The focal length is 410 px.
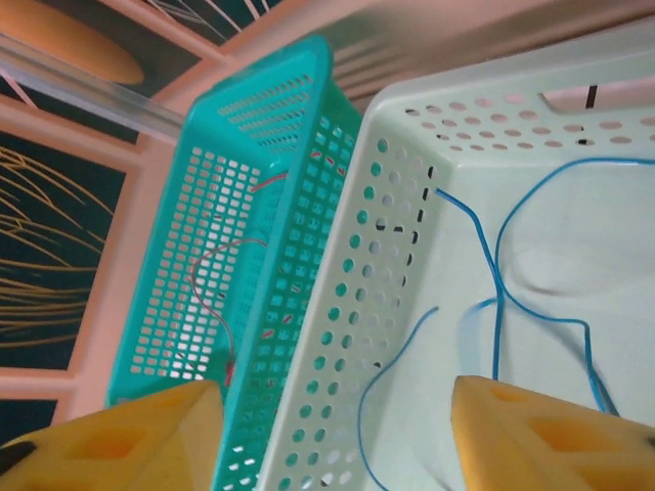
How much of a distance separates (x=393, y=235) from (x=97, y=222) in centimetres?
51.0

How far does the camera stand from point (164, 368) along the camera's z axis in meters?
0.439

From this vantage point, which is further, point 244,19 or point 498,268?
point 244,19

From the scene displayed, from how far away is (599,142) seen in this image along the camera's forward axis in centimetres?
19.1

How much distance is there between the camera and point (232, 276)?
46.6cm

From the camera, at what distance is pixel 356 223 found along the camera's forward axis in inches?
9.27

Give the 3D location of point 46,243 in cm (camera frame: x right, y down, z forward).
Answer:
(-39.1, -0.8, 55.8)

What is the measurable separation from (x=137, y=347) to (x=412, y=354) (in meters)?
0.305

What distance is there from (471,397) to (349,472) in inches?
8.55

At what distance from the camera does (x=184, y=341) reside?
17.64 inches

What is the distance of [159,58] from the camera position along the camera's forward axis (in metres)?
0.443

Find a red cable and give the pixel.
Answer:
(194, 277)

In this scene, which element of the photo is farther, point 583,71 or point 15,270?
point 15,270

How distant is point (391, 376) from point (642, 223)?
0.539 feet

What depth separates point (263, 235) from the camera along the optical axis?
452 mm

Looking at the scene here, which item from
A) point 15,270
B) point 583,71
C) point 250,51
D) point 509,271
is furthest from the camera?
point 15,270

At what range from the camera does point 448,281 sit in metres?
0.258

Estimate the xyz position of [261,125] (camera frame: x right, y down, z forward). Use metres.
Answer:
(-0.065, -0.123, 0.400)
